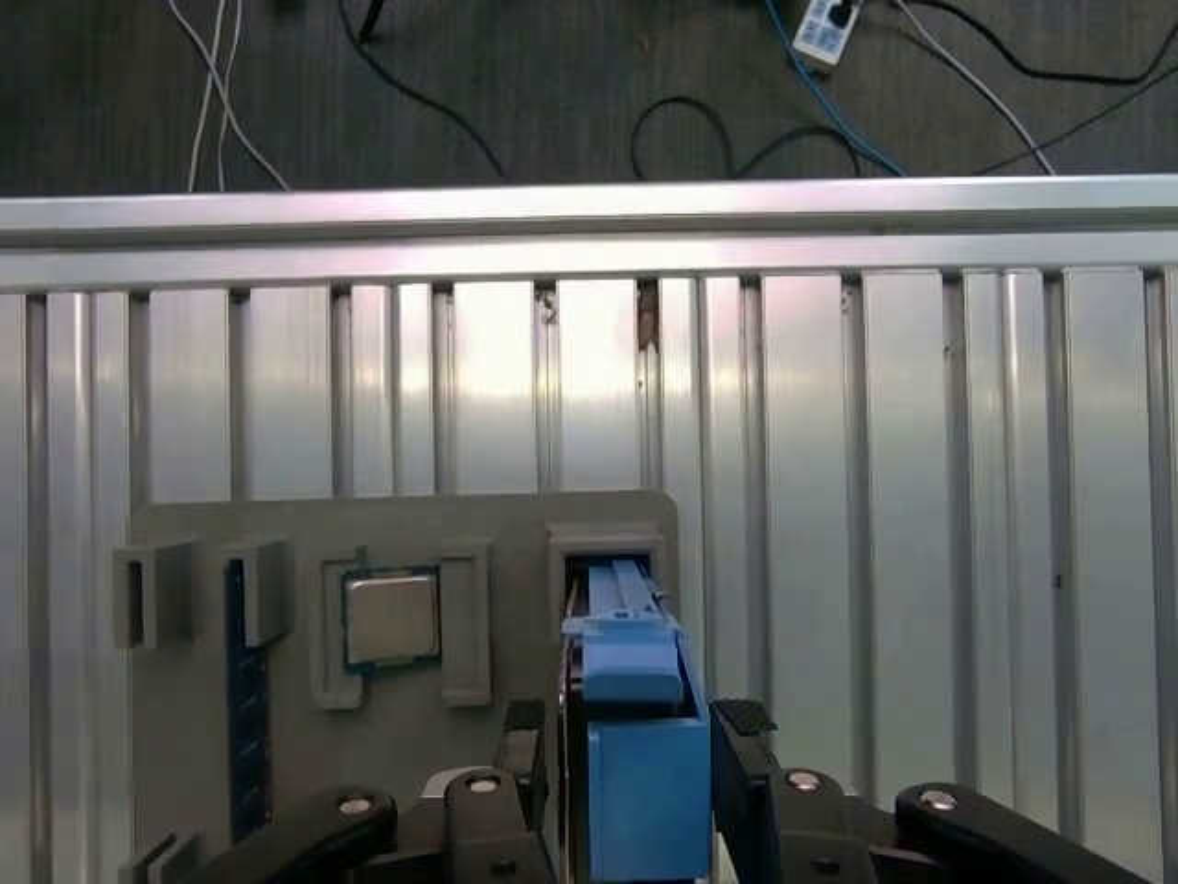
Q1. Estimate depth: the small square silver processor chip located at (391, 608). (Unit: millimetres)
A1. 263 millimetres

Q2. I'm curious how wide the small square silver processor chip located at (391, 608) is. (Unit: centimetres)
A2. 3.2 centimetres

